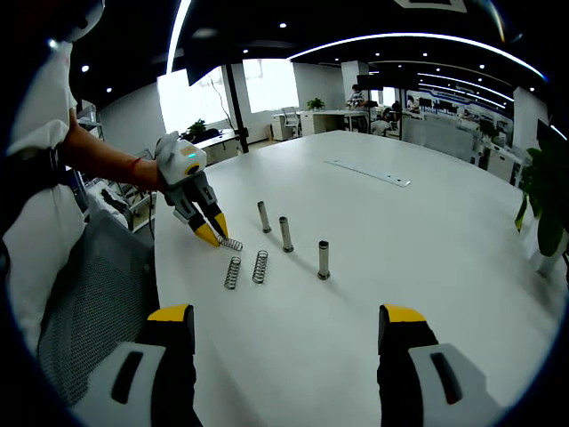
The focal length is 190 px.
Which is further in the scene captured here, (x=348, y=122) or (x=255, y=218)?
(x=348, y=122)

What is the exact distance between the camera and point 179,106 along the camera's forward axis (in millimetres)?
3213

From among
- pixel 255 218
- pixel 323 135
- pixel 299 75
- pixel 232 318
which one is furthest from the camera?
pixel 299 75

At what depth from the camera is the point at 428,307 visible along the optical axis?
0.542ft

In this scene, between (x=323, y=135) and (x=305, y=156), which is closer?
(x=305, y=156)

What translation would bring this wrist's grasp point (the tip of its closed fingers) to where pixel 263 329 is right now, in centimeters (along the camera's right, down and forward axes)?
(-3.1, 6.2, 6.2)

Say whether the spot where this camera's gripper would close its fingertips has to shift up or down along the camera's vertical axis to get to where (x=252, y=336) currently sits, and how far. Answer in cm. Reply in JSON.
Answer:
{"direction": "down", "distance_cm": 6.9}

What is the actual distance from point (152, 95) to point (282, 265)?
16.118 feet

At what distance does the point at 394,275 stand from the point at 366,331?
3.59 inches

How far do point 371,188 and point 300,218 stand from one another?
0.20 meters

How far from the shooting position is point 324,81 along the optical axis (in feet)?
16.01

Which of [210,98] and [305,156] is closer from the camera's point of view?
[305,156]

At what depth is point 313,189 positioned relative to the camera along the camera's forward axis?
0.45 metres

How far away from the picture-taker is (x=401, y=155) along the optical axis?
0.63 metres

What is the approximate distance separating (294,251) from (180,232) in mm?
270

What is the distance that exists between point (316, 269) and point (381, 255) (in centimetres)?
10.1

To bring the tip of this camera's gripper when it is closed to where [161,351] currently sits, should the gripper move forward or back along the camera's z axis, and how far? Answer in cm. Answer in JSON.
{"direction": "back", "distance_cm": 7.0}

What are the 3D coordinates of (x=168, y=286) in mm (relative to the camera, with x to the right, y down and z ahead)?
(-194, 107, 248)

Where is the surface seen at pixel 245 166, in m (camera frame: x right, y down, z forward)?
(-0.160, -0.207, 0.687)

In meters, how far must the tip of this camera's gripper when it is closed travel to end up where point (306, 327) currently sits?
0.08

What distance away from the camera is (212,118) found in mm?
3798

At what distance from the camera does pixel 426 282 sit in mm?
195

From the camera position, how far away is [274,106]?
4552 mm

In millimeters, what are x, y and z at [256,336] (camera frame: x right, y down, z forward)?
(-35, 130, 180)

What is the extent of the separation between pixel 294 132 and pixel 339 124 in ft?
3.83

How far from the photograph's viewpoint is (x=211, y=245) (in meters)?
0.32

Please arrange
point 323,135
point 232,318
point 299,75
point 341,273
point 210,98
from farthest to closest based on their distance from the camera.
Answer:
1. point 299,75
2. point 210,98
3. point 323,135
4. point 341,273
5. point 232,318
